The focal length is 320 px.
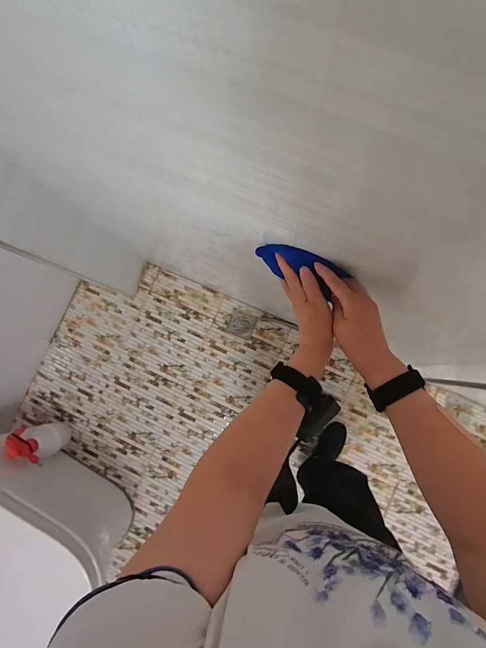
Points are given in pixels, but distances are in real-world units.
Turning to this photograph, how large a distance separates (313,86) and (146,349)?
1.236 metres

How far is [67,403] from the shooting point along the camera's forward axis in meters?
1.342

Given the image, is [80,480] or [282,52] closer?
[282,52]

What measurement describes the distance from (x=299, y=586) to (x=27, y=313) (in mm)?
1612

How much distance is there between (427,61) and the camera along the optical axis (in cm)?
14.4

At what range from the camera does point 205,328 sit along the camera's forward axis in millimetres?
1289

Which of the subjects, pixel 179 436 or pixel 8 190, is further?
pixel 179 436

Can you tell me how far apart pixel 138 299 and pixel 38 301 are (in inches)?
21.94

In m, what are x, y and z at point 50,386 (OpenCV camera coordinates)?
(-0.823, 0.266, 1.362)

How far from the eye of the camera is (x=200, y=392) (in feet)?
4.197

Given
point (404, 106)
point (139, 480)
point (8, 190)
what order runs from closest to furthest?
1. point (404, 106)
2. point (8, 190)
3. point (139, 480)

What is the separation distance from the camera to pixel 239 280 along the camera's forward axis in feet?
4.266

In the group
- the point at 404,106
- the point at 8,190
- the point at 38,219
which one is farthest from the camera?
the point at 38,219

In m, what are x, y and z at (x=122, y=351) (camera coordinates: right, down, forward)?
(-0.501, 0.115, 1.320)

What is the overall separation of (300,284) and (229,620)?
346mm

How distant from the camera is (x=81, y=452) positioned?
1304 millimetres

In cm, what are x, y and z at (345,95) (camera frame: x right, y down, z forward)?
(5.7, -12.7, 17.7)

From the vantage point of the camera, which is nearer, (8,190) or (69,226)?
(8,190)

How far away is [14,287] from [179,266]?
28.44 inches

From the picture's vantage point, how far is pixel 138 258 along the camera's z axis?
1196 mm

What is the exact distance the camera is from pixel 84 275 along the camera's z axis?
3.388 ft

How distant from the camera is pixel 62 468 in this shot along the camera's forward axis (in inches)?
46.19

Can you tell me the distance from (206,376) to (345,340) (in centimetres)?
94.6
